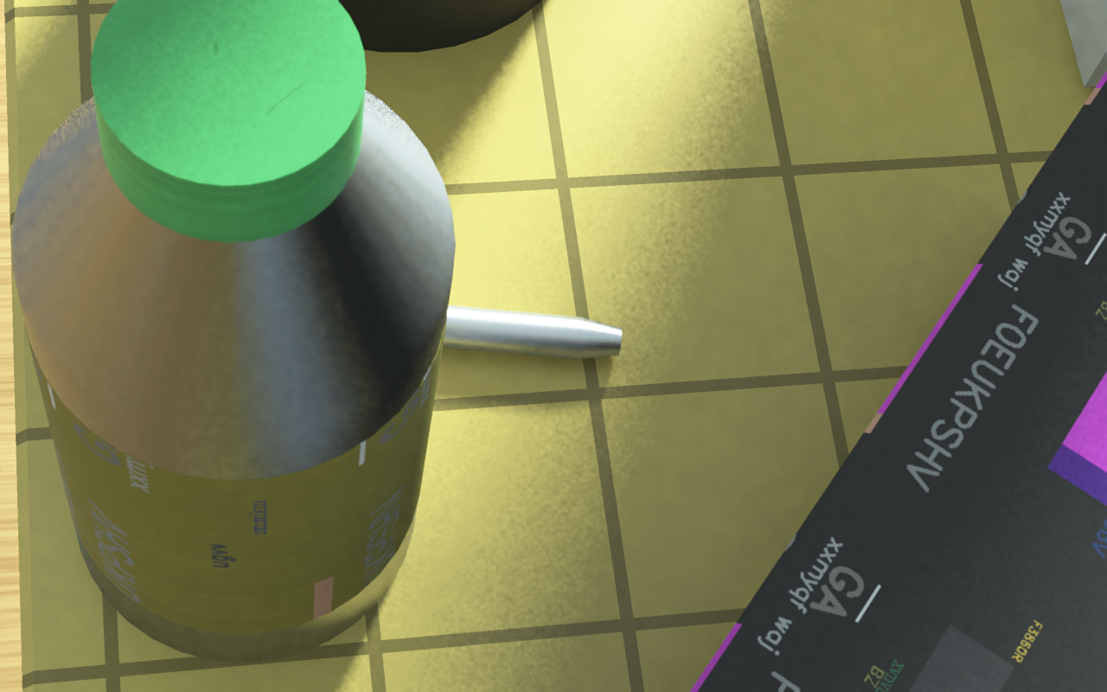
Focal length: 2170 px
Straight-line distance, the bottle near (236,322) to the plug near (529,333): 4.7 in.
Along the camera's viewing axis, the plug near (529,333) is 14.5 in out.
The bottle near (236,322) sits 10.0 in from the camera.
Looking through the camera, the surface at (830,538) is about 11.7 in away.
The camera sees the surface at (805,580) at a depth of 11.5 in.
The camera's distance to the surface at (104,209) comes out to 9.9 in.
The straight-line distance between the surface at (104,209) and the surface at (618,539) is 5.3 in.
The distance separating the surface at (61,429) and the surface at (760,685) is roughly 3.9 in.
